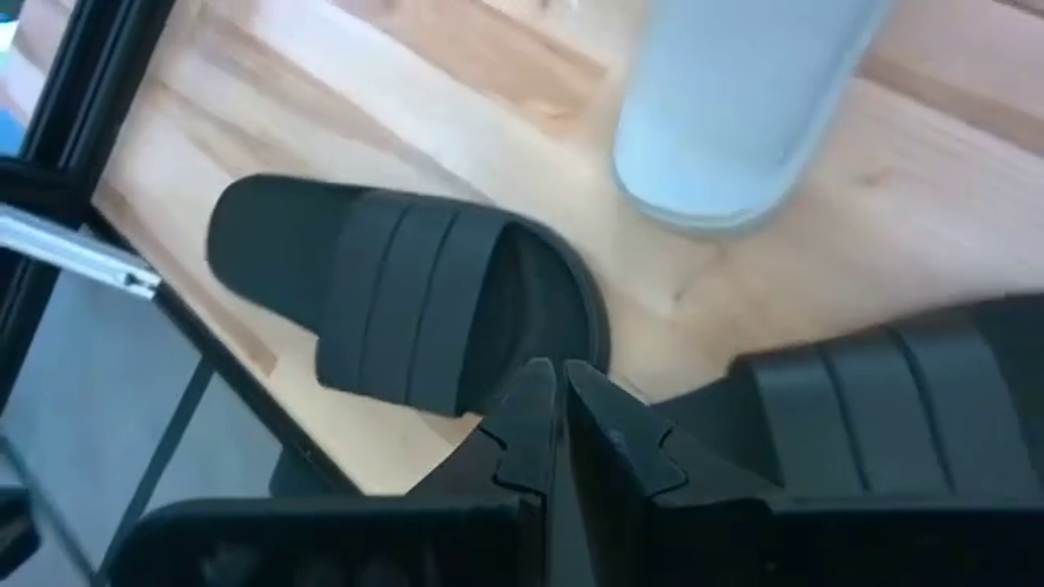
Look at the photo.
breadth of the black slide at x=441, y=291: 98 mm
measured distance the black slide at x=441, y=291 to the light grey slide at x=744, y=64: 167 mm
